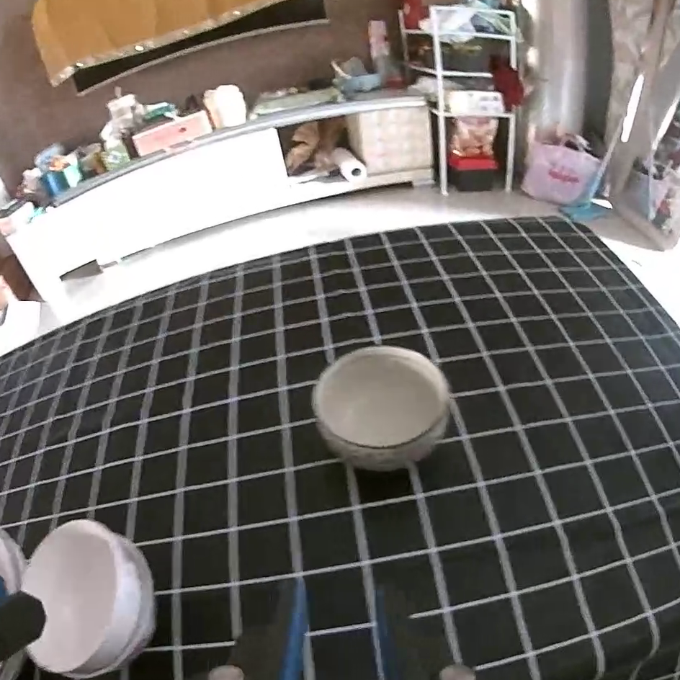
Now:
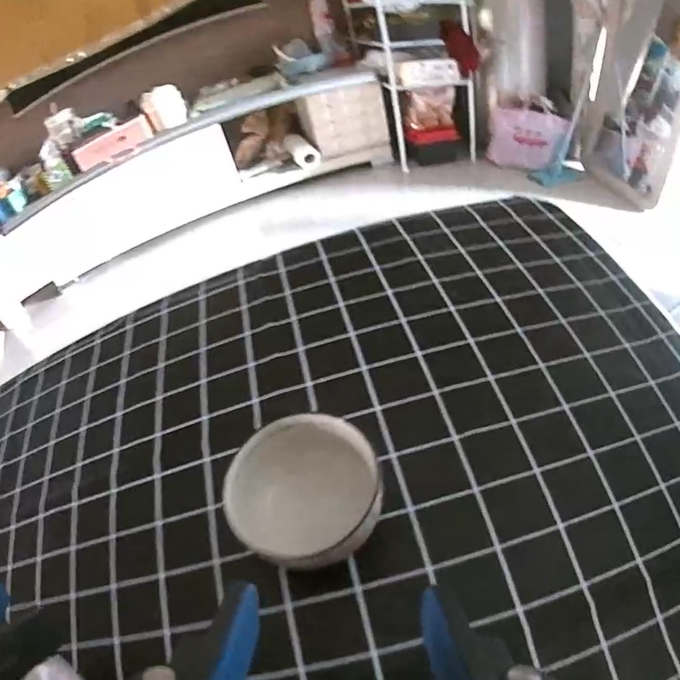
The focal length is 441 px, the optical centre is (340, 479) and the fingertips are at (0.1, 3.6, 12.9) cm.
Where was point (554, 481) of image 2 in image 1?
[583, 430]
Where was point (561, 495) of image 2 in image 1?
[588, 442]
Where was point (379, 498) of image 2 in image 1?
[444, 420]
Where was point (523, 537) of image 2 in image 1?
[558, 467]
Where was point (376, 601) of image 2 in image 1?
[434, 508]
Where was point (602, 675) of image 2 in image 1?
[627, 583]
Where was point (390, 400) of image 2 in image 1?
[442, 357]
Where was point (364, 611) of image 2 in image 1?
[425, 515]
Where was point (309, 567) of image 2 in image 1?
[380, 466]
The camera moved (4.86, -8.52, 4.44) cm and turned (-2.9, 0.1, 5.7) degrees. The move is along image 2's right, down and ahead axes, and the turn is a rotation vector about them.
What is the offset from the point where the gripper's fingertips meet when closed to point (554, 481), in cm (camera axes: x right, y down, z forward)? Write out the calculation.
Match in image 1: (583, 430)
Lens distortion: too large to triangulate
Estimated depth ≈ 30.3 cm
Right of the camera ≈ 16.0 cm
Down from the camera ≈ 0.2 cm
Offset = (right, down, depth) − fingertips = (16.0, 0.2, 30.3) − (0.1, 3.6, 12.9) = (15.9, -3.4, 17.4) cm
Is that point where the fingertips would close? no
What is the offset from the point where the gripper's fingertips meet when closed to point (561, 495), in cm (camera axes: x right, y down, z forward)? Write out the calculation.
Match in image 1: (588, 442)
Lens distortion: too large to triangulate
Estimated depth ≈ 29.7 cm
Right of the camera ≈ 16.4 cm
Down from the camera ≈ 1.2 cm
Offset = (right, down, depth) − fingertips = (16.4, 1.2, 29.7) − (0.1, 3.6, 12.9) = (16.3, -2.4, 16.8) cm
Is that point where the fingertips would close? no
